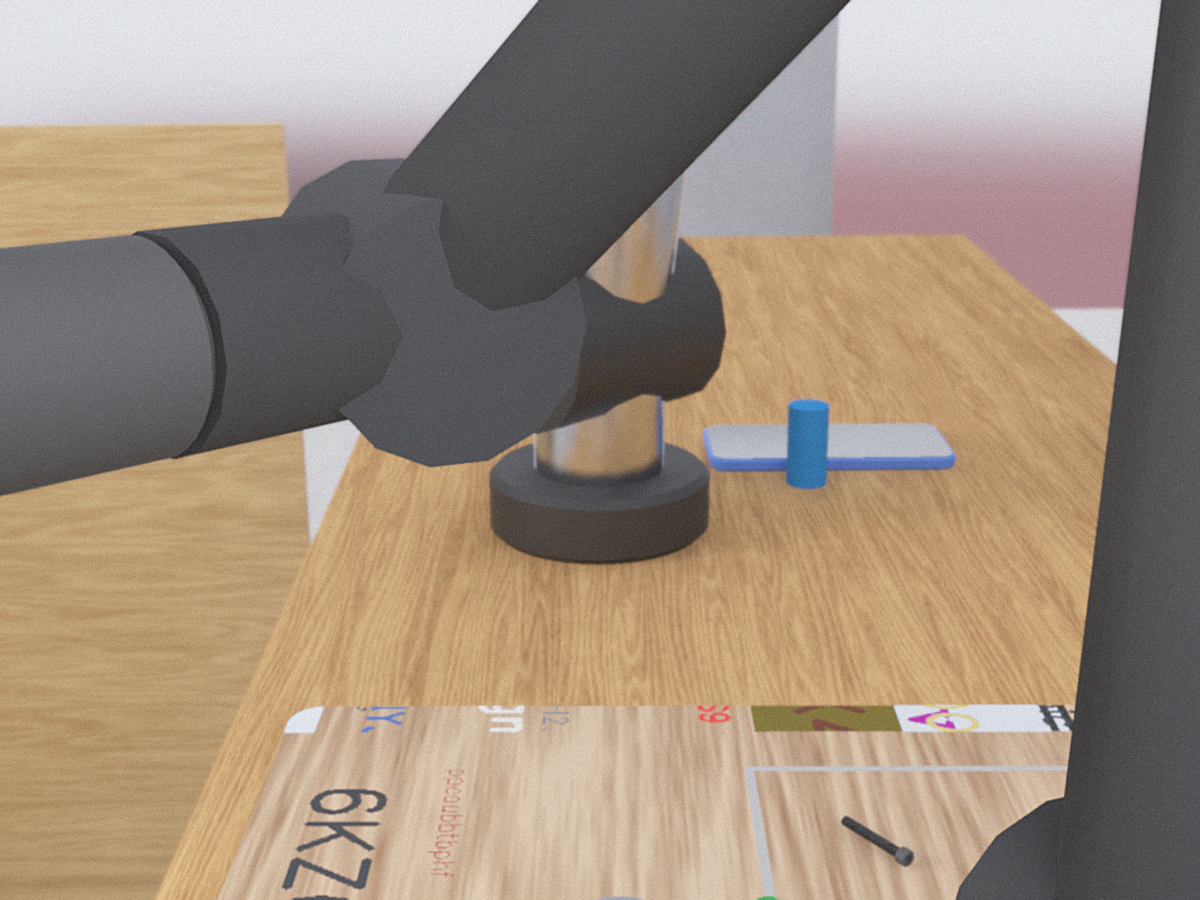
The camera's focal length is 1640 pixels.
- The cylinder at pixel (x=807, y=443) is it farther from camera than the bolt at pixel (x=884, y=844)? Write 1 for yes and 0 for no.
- 1
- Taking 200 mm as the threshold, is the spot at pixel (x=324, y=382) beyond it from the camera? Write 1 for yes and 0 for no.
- 1
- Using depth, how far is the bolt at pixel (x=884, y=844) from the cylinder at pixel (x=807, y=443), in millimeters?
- 394 mm
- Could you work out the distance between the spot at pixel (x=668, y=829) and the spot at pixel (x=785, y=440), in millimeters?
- 453 mm
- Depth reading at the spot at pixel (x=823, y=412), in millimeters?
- 945 mm
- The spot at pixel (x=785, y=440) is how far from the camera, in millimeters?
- 1019 mm
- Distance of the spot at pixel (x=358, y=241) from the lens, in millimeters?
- 334 mm
